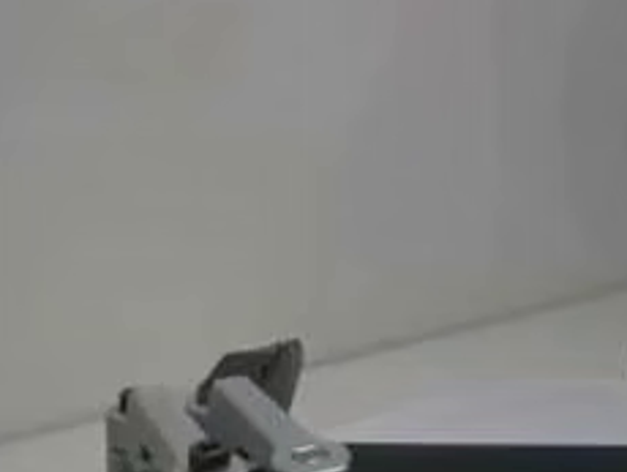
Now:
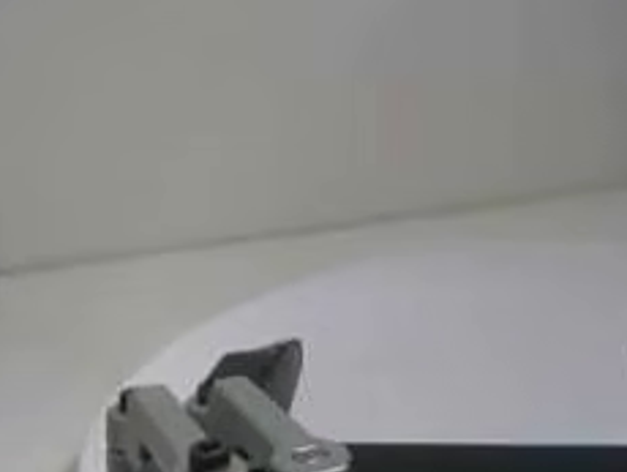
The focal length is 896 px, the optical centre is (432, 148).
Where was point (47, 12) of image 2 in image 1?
[21, 173]
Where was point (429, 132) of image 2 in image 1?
[419, 256]
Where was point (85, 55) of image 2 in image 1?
[63, 213]
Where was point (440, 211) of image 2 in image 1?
[438, 335]
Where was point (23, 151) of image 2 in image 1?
[5, 315]
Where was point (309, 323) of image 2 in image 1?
out of view
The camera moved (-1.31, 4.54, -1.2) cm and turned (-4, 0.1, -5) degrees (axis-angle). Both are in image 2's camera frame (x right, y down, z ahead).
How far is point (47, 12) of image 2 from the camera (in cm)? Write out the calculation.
In image 1: (21, 173)
Lens distortion: small
Corrected for the turn = (21, 173) rotated by (4, -0.1, 5) degrees = (20, 74)
Disparity in y = 74 - 12 = 62 px
Pixels from centre = 74 - 148 = -74 px
Depth = (focal length × move down - pixels from centre × move ahead) / disparity = (896 × 4.54 - (-74) × (-1.2)) / 62 = (4067.84 - 88.8) / 62 = 3979.04 / 62 = 64.2 cm
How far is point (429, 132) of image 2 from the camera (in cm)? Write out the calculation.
In image 1: (419, 256)
Lens distortion: small
Corrected for the turn = (419, 256) rotated by (4, -0.1, 5) degrees = (411, 191)
Disparity in y = 191 - 132 = 59 px
Pixels from centre = 191 - 148 = 43 px
Depth = (focal length × move down - pixels from centre × move ahead) / disparity = (896 × 4.54 - 43 × (-1.2)) / 59 = (4067.84 - (-51.6)) / 59 = 4119.44 / 59 = 69.8 cm
